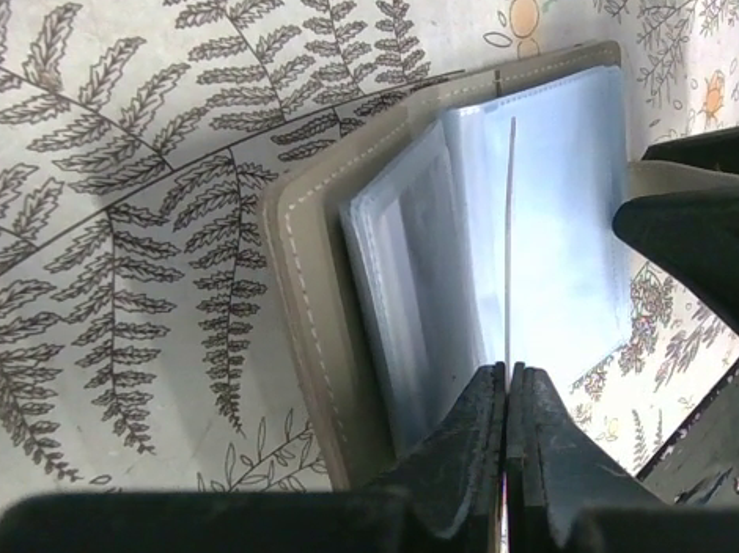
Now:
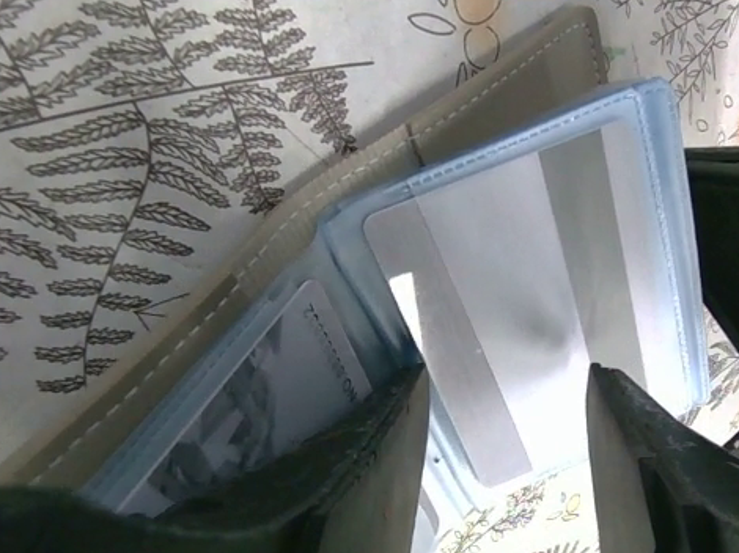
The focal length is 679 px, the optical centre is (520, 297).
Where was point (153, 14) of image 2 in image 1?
[342, 47]
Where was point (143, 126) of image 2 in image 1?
[337, 124]
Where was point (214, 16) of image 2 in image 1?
[374, 45]
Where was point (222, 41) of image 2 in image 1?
[379, 62]
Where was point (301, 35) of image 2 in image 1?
[422, 54]
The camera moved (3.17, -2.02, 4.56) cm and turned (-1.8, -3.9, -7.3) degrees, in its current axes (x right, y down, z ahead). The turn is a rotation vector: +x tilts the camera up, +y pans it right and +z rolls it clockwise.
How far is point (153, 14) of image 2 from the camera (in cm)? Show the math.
Match in image 1: (342, 47)
Lens distortion: small
Without the rotation = (342, 47) rotated by (1.8, 3.9, 7.3) degrees = (423, 8)
Disparity in x = 423 - 153 = 270 px
Pixels from centre = 423 - 520 = -97 px
Depth = (focal length * move right - pixels from centre * move ahead) / disparity = (679 * 3.17 - (-97) * 4.56) / 270 = (2152.43 - (-442.32)) / 270 = 2594.75 / 270 = 9.6 cm
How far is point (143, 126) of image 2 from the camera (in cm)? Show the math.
Match in image 1: (337, 124)
Lens distortion: small
Without the rotation = (337, 124) rotated by (1.8, 3.9, 7.3) degrees = (409, 85)
Disparity in x = 409 - 143 = 266 px
Pixels from centre = 409 - 520 = -111 px
Depth = (focal length * move right - pixels from centre * move ahead) / disparity = (679 * 3.17 - (-111) * 4.56) / 266 = (2152.43 - (-506.16)) / 266 = 2658.59 / 266 = 10.0 cm
